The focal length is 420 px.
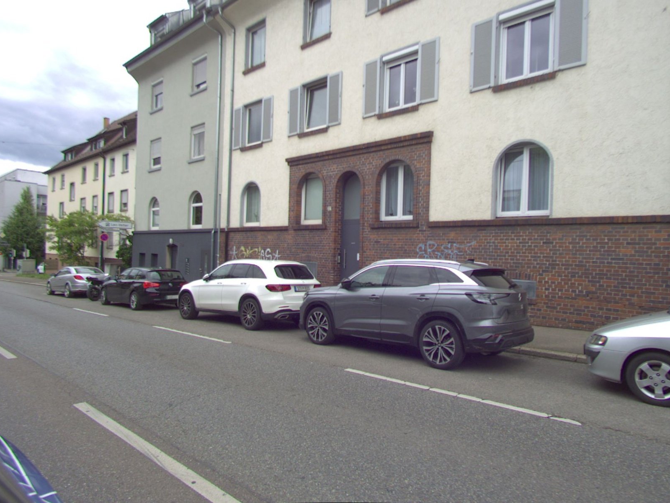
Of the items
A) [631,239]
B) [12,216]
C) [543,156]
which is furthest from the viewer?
[12,216]

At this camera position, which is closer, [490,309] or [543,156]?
[490,309]

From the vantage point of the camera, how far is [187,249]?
20.0 meters

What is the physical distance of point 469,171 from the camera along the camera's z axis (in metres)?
10.5

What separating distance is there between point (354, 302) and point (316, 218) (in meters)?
7.53

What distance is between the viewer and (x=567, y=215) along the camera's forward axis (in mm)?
8903

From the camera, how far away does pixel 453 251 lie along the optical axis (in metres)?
10.7

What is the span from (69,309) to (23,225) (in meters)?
56.8

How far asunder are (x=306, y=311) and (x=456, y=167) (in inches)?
217

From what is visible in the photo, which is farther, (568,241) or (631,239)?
(568,241)

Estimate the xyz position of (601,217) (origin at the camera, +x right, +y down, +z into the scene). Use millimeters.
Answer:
(5420, -664, 8361)

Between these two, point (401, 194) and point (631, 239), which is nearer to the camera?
point (631, 239)

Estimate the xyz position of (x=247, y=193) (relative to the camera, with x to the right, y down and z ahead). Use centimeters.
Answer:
(-361, -232, 1743)

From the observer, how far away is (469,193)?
10480 mm

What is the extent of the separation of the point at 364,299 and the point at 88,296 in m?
14.6

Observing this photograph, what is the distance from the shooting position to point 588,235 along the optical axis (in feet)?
28.3

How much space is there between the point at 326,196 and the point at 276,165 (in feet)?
9.99

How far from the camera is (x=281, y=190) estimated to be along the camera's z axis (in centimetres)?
1547

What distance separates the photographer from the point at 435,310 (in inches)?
238

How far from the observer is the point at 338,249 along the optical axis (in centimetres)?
1361

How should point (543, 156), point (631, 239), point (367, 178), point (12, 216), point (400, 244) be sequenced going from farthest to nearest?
point (12, 216), point (367, 178), point (400, 244), point (543, 156), point (631, 239)

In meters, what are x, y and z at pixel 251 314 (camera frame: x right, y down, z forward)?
(-1.92, 1.40, 9.73)

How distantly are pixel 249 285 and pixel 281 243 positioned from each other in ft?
18.3
